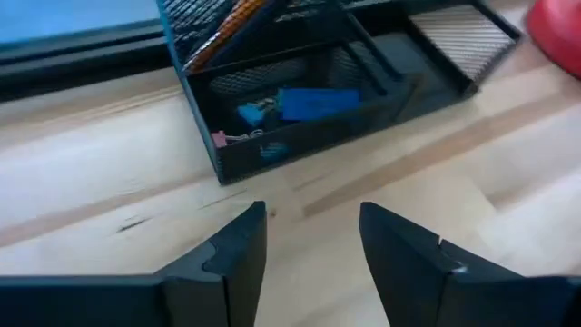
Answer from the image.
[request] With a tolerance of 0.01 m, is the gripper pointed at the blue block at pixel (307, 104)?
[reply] No
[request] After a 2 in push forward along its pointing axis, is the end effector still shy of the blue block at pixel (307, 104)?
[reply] Yes
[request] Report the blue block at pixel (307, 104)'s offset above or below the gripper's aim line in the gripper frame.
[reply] Up: 0.028 m
